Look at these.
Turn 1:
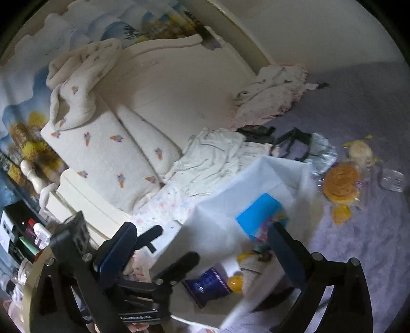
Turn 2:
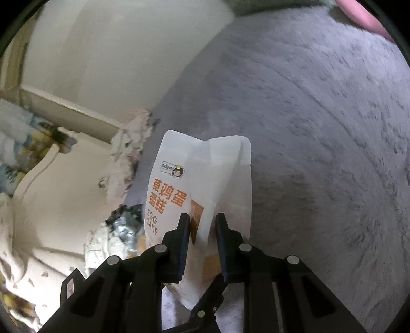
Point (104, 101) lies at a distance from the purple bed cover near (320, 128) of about 124.9 cm.
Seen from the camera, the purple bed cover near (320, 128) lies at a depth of 14.1 cm.
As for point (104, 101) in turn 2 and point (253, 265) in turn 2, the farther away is point (104, 101) in turn 2.
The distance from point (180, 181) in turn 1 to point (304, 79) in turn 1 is 96.0 cm.
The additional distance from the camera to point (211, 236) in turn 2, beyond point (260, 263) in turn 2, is 4.5 cm.
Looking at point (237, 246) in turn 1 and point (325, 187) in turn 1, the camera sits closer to point (325, 187) in turn 1.
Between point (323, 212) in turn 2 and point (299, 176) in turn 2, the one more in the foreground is point (323, 212) in turn 2.
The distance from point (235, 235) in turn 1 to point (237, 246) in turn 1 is 2.7 cm.
